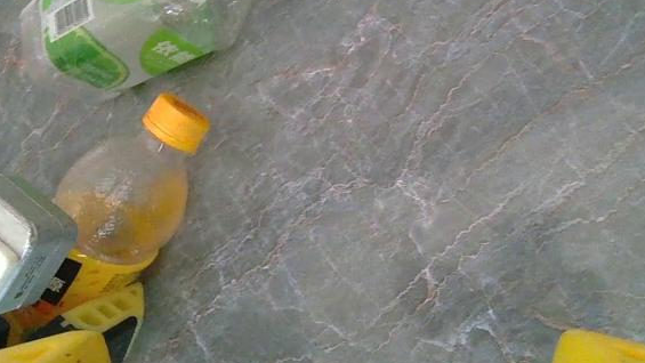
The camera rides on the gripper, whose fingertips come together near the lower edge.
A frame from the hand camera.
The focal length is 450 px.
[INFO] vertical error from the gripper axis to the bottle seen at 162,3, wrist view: Up by 5.6cm
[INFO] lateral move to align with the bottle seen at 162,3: Left by 8.3cm
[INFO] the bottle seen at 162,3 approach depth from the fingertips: 16.7cm
